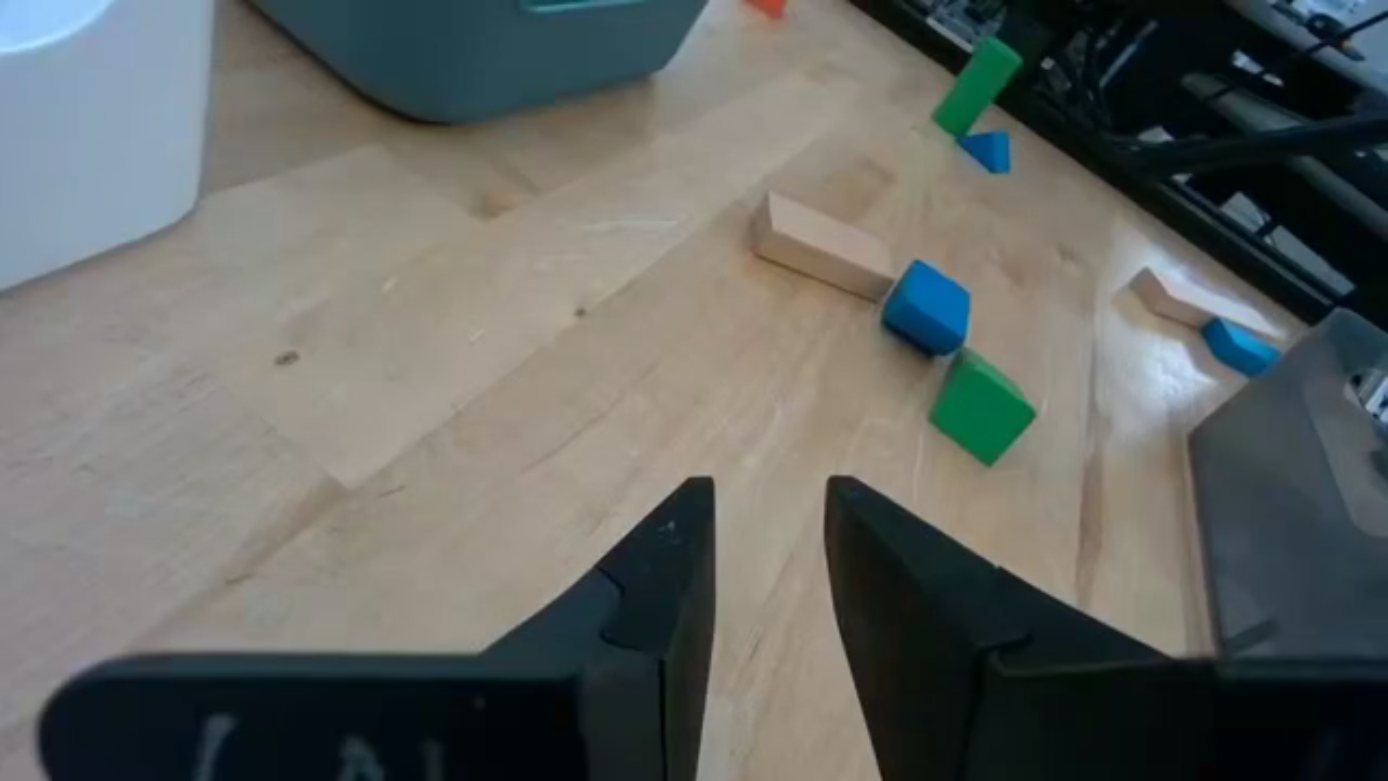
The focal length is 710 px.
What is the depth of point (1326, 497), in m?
0.248
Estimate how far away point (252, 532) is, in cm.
14.0
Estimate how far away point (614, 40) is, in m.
0.287
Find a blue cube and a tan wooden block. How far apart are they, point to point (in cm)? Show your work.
Blue cube: pixel (927, 304), depth ≈ 28.3 cm
Tan wooden block: pixel (820, 248), depth ≈ 28.7 cm
Offset in the image plane ≈ 4.8 cm
Depth offset = 28.7 − 28.3 = 0.4 cm
Straight-line distance = √(offset in the image plane² + depth offset²) = √(4.8² + 0.4²) = 4.8 cm
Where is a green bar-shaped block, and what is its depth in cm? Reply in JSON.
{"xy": [990, 68], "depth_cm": 47.9}
